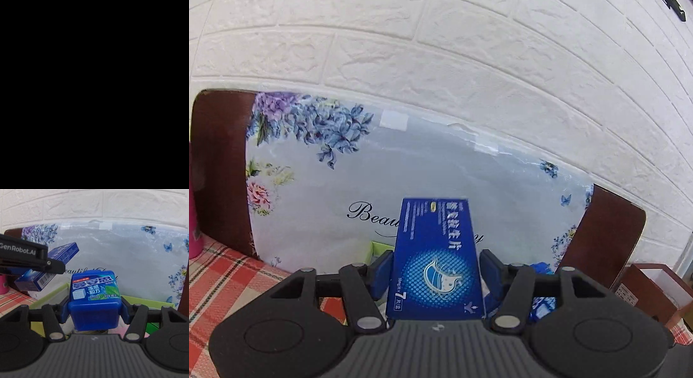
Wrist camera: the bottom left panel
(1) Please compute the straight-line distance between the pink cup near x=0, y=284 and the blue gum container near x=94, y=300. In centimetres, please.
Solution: 51 cm
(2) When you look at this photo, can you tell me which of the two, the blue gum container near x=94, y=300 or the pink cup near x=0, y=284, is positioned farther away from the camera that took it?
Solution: the pink cup
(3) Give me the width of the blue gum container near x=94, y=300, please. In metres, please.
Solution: 0.05 m
